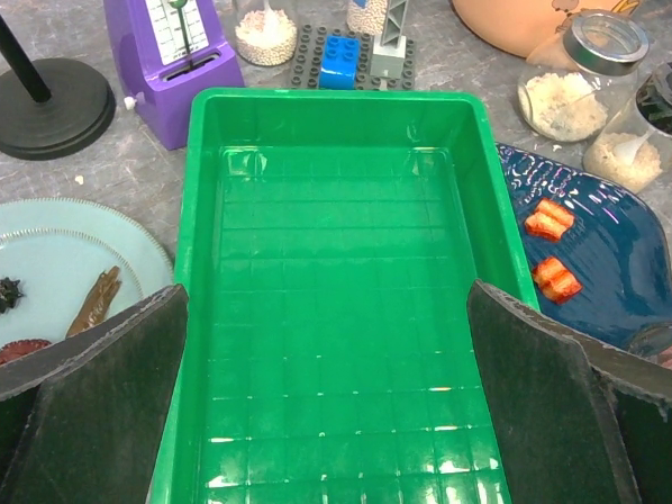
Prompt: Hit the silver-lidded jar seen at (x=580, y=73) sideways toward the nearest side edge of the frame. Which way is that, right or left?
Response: Right

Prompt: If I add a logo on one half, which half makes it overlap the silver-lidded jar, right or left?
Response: Right

